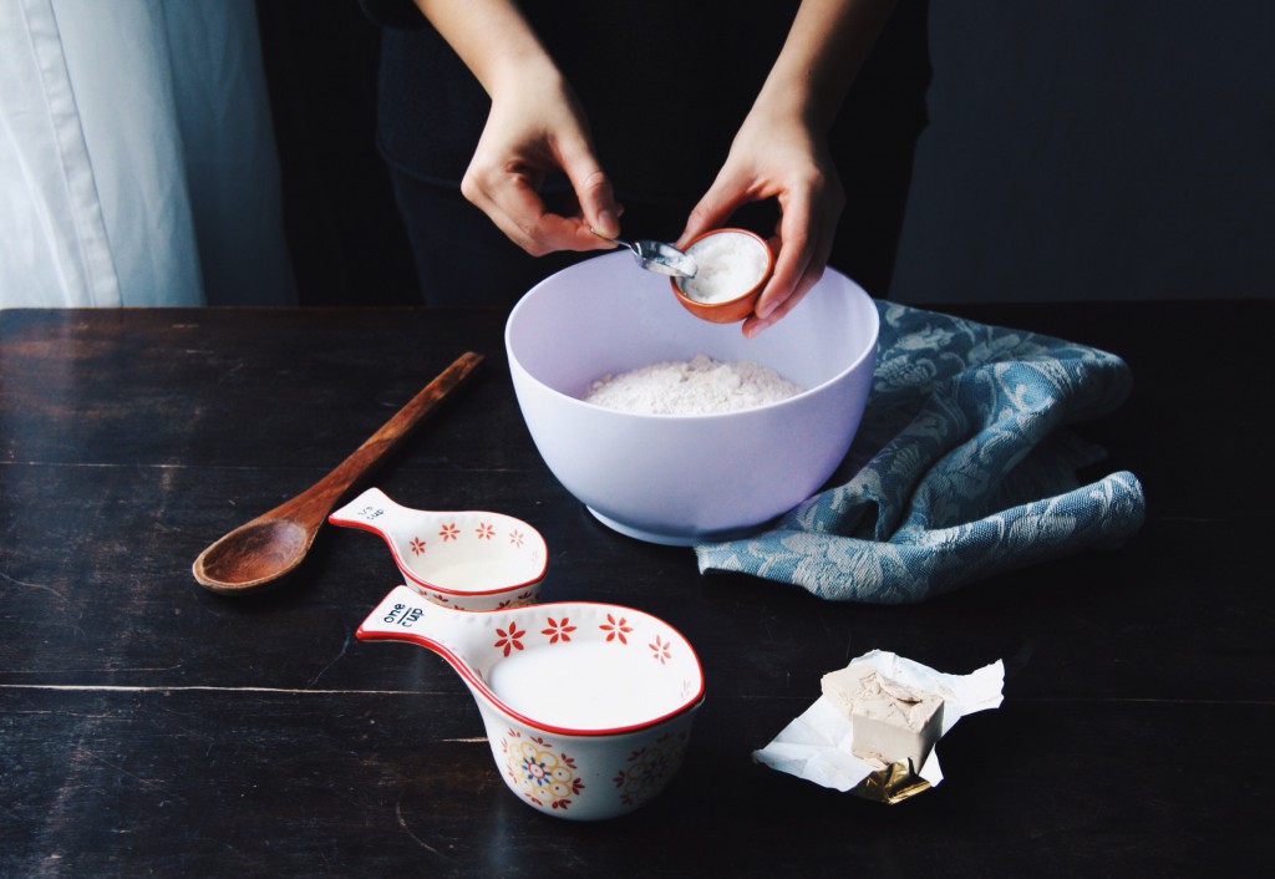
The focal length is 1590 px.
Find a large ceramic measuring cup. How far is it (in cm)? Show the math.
Pixel: (565, 695)
Opposite edges: (379, 606), (682, 752)
Span in the image = √((682 - 379)² + (752 - 606)²) = 336 px
Real span ≈ 18.0 cm
Distance from the camera = focal length × real span / span in the image = 1590 × 18.0 / 336 = 85.2 cm
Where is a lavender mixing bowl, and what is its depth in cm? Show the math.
Pixel: (686, 447)
Opposite edges: (513, 377), (857, 421)
Span in the image = √((857 - 513)² + (421 - 377)²) = 347 px
Real span ≈ 21.7 cm
Distance from the camera = focal length × real span / span in the image = 1590 × 21.7 / 347 = 99.4 cm
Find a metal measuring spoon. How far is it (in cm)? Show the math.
Pixel: (659, 257)
Opposite edges: (594, 233), (696, 270)
Span in the image = √((696 - 594)² + (270 - 233)²) = 109 px
Real span ≈ 7.3 cm
Distance from the camera = focal length × real span / span in the image = 1590 × 7.3 / 109 = 106.5 cm
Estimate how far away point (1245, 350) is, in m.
1.239
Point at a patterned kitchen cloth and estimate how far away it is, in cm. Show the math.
Pixel: (955, 470)
Opposite edges: (702, 569), (1127, 374)
Span in the image = √((1127 - 702)² + (569 - 374)²) = 468 px
Real span ≈ 30.8 cm
Distance from the camera = focal length × real span / span in the image = 1590 × 30.8 / 468 = 104.6 cm
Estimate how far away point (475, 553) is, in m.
0.985
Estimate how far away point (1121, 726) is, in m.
0.893
